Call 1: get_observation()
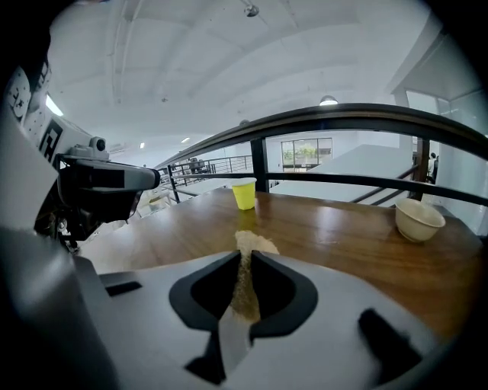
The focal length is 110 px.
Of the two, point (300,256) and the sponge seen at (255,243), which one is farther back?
point (300,256)
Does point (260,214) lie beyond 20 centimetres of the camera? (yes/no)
Yes.
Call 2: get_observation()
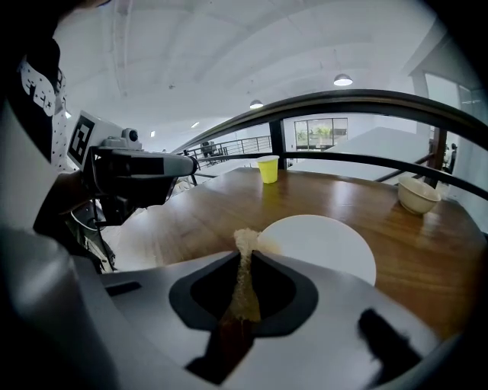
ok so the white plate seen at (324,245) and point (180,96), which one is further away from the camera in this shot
point (180,96)
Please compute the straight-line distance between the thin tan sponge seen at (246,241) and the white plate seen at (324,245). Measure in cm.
10.4
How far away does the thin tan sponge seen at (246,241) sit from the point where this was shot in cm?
12.0
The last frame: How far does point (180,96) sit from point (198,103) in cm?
73.8
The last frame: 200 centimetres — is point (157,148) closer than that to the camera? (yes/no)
No.
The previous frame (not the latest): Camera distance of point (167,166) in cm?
130.3
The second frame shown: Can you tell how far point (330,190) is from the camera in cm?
25.7
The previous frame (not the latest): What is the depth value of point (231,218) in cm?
28.4
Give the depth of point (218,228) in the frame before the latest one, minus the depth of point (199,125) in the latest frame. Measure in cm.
-389.4
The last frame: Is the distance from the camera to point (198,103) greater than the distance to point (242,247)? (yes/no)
Yes.
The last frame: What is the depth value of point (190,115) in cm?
363.3
